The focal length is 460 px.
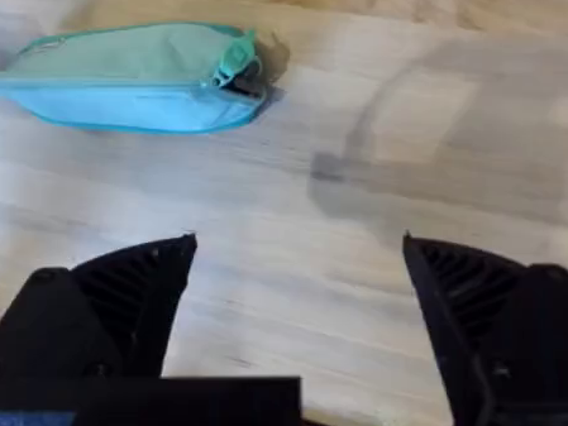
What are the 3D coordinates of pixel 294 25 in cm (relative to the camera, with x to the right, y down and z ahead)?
(0.8, -15.2, 37.3)

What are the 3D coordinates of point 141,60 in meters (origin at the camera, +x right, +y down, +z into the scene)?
(-0.102, -0.109, 0.331)

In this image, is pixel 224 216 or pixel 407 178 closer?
pixel 407 178

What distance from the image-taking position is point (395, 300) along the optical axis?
1.337 feet

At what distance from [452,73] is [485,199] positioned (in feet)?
0.337

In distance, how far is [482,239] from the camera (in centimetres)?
37.6

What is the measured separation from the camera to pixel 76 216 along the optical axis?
472 millimetres

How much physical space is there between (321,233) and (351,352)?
4.60 inches

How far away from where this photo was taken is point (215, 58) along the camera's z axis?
1.048 ft

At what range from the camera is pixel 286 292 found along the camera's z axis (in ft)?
1.421

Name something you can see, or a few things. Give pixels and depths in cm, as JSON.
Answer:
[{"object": "bag", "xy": [127, 79], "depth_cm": 32.4}]

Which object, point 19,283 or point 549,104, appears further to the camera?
point 19,283

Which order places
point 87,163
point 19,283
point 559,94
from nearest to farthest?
point 559,94, point 87,163, point 19,283

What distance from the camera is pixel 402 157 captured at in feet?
1.235

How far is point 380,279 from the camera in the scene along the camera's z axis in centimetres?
40.7

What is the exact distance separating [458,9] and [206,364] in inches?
15.57

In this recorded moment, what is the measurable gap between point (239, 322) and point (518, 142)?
0.294m

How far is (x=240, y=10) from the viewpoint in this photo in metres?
0.381
